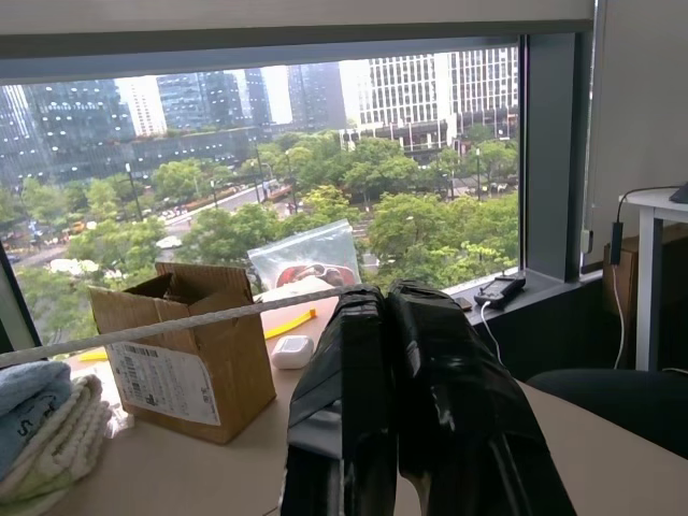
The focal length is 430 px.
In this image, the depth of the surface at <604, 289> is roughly 98 centimetres.
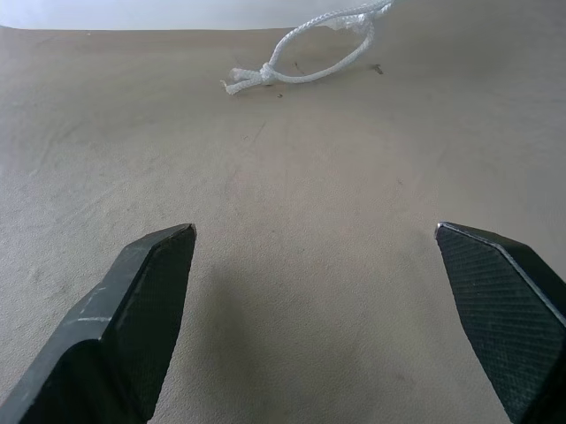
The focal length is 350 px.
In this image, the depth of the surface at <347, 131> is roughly 16 centimetres.
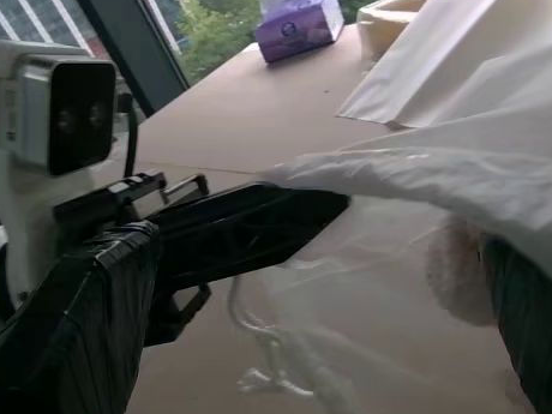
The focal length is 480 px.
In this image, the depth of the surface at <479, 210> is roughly 8 centimetres.
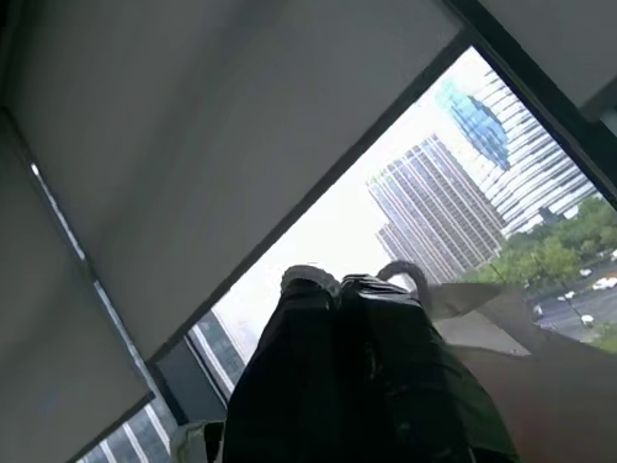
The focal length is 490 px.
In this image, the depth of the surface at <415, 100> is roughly 81 centimetres.
